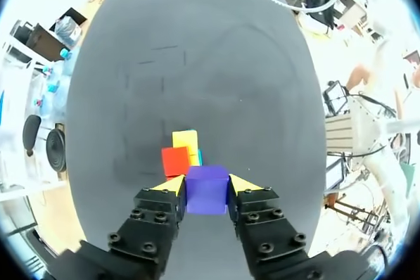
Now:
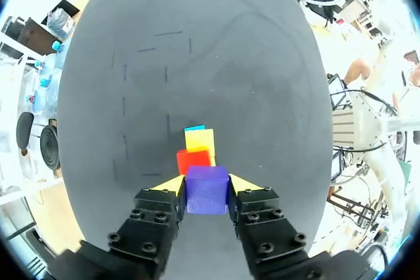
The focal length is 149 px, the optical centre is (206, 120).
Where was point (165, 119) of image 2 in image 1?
[162, 124]
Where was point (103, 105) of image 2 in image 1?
[106, 111]
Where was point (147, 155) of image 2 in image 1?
[145, 157]
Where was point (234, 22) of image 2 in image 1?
[227, 35]
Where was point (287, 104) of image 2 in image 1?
[277, 110]
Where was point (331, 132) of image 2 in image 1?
[325, 137]
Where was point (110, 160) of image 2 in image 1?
[111, 161]
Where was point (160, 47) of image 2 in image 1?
[158, 59]
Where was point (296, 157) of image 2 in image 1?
[287, 161]
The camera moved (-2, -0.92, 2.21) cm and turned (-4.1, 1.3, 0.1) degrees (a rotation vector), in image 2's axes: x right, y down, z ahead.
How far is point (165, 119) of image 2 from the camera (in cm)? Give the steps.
Match in image 1: (162, 124)
Lens distortion: small
Without the rotation = (162, 124) rotated by (4.1, -1.3, -0.1) degrees = (158, 113)
Shift in x = 158 - 165 = -7 px, too small to triangulate
Depth by eye ≈ 24.6 cm
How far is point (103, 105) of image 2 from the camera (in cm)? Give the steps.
Match in image 1: (106, 111)
Lens distortion: too large to triangulate
Depth by eye ≈ 23.7 cm
